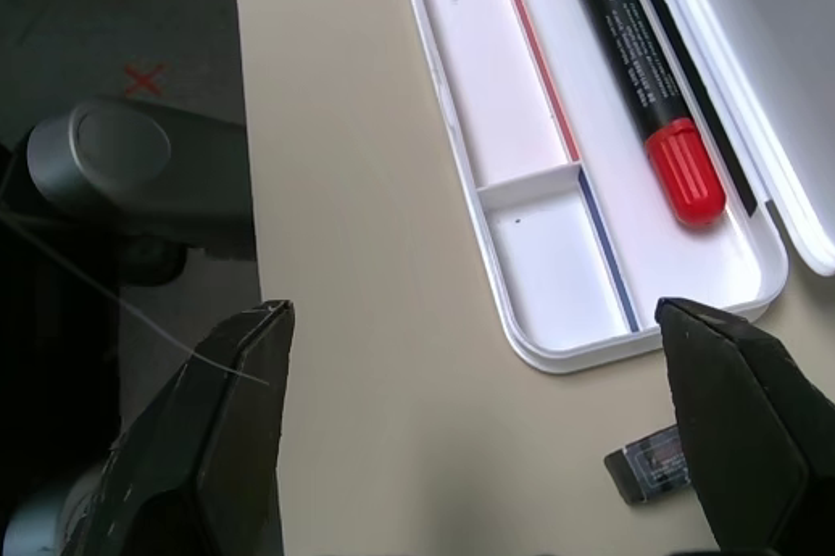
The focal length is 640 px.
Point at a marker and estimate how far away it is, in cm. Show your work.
Position in the image: (674, 149)
Edges: (621, 87), (667, 67)
Apparent size = sqrt((667 - 621)**2 + (87 - 67)**2) = 50 px
Real size ~ 1.6 cm
Depth = focal length * real size / apparent size = 640 * 1.6 / 50 = 20.5 cm
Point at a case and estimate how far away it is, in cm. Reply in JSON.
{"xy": [814, 76], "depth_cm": 16.3}
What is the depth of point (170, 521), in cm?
7.6
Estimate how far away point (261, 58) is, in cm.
26.4
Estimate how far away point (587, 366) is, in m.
0.201
